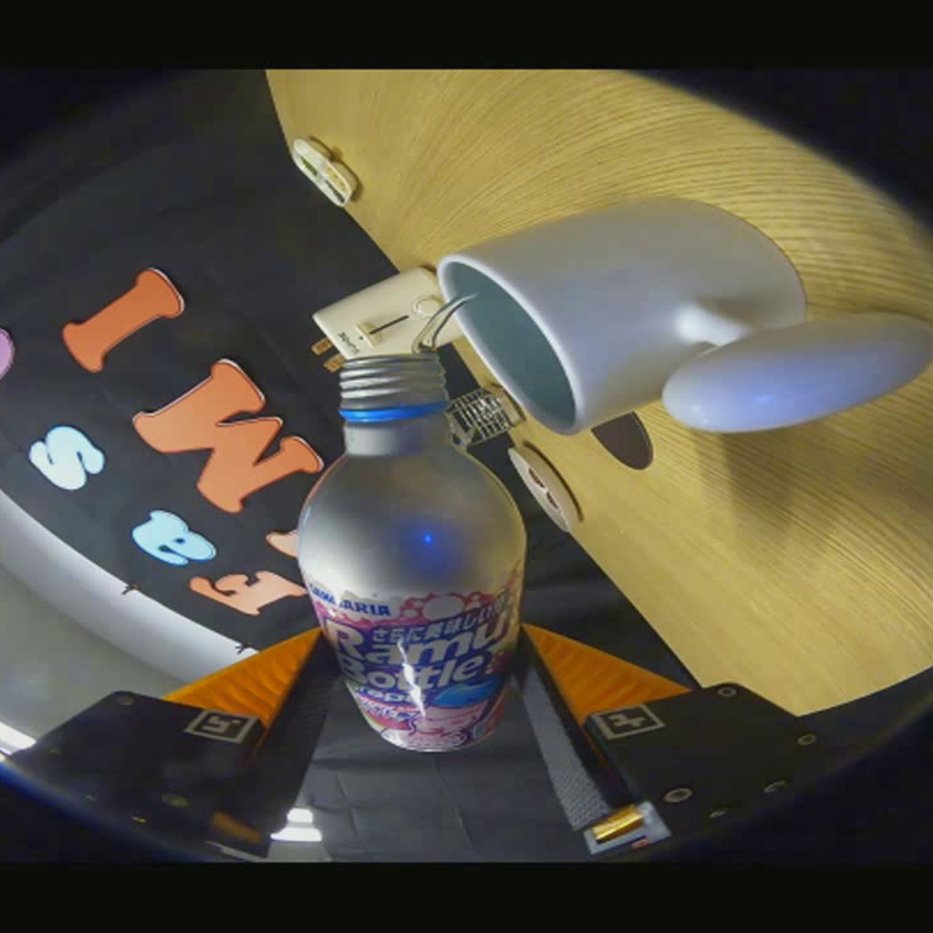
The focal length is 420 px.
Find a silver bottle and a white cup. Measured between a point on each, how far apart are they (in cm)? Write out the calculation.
Silver bottle: at (414, 546), depth ≈ 9.9 cm
White cup: at (609, 311), depth ≈ 9.0 cm
Gap across the image ≈ 8.2 cm
Depth gap = 9.9 - 9.0 = 0.9 cm
Straight-line distance = √(gap across the image² + depth gap²) = √(8.2² + 0.9²) = 8.2 cm
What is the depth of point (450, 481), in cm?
10.5
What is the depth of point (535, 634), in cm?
13.1
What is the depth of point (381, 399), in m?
0.10
